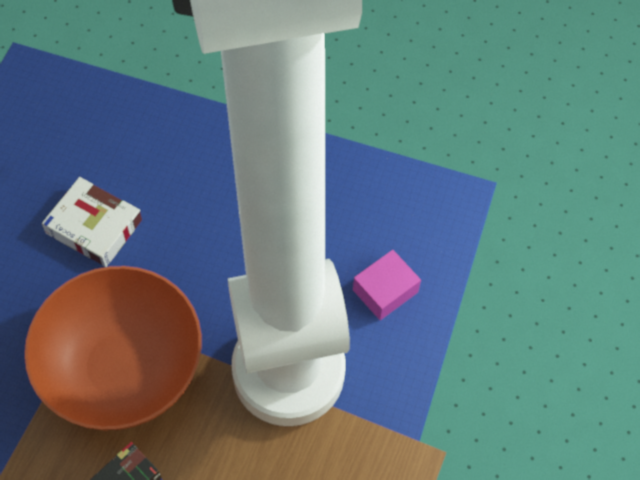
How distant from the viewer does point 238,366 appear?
115.2 cm

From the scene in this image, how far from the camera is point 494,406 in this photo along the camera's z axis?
2.117 m

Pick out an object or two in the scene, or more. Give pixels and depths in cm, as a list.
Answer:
- bowl (113, 348): 119.1 cm

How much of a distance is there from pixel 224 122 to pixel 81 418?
0.415 m

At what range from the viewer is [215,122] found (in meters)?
1.339

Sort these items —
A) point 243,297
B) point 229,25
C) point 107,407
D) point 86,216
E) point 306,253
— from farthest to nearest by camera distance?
point 86,216 > point 107,407 > point 243,297 > point 306,253 > point 229,25

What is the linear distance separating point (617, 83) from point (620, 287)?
1.716 ft

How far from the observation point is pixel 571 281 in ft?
7.374

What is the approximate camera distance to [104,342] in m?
1.194

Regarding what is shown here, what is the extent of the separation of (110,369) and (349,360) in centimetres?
26.2

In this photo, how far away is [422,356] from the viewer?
119.9 cm

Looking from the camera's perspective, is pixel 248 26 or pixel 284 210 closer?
pixel 248 26

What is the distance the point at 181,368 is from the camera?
1164mm

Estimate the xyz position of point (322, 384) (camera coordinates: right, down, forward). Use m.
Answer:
(0.003, 0.153, 1.144)

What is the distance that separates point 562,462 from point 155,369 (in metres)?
1.131

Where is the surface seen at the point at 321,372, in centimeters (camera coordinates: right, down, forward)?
(0.2, 14.1, 115.1)

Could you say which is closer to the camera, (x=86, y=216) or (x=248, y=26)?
(x=248, y=26)

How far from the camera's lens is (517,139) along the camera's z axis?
2.409m
